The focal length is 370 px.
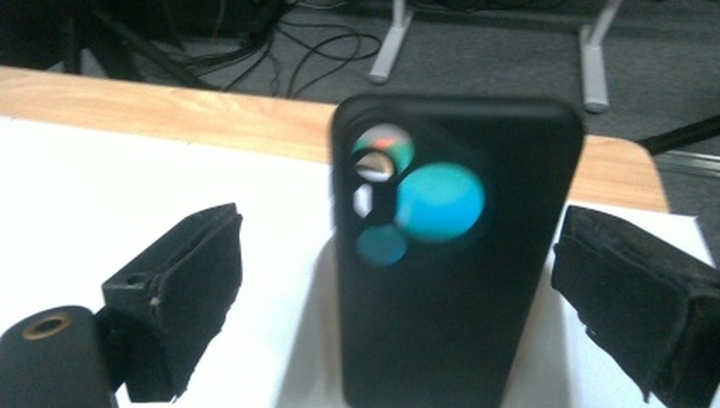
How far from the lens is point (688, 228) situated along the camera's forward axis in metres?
0.249

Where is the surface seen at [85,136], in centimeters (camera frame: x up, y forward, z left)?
(6.2, 34.4, 25.7)

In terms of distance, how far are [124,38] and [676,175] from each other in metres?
1.823

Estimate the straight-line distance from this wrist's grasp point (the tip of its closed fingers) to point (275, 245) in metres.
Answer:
0.168

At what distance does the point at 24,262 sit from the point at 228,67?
1.413 metres

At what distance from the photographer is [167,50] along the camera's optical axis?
138.7 centimetres

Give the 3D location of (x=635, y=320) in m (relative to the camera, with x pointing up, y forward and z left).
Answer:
(-0.022, 0.068, -0.051)

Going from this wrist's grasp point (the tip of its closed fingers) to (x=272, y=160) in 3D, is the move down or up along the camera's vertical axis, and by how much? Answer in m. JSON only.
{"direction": "up", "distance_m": 0.043}

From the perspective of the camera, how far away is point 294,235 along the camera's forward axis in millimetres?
268

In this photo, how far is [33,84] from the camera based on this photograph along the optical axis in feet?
1.404

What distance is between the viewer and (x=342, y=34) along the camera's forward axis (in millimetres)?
1590

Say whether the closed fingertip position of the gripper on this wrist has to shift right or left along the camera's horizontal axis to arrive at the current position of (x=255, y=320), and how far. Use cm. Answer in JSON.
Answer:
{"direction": "left", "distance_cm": 7.4}

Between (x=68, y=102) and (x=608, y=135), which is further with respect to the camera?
(x=608, y=135)

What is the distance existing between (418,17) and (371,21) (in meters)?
0.212

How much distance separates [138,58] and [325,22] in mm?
787

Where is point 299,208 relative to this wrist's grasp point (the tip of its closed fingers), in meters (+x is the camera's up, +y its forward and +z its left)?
(0.003, 0.170, 0.054)

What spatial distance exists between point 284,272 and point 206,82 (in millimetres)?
1426

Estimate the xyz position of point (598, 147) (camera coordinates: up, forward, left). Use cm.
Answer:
(5.0, 32.5, -21.2)

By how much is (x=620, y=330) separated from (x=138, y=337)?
9.0 cm

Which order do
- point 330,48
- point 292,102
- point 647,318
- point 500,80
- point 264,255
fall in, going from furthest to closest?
point 330,48
point 500,80
point 292,102
point 264,255
point 647,318

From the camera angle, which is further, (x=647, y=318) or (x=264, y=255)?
(x=264, y=255)

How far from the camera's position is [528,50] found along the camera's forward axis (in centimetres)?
144.9

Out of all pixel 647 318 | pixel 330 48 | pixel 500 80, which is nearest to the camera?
pixel 647 318

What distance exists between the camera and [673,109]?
1214mm

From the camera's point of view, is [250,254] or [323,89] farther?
[323,89]

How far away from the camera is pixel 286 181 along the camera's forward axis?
0.981 feet

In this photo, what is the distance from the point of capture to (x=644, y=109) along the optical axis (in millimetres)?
1225
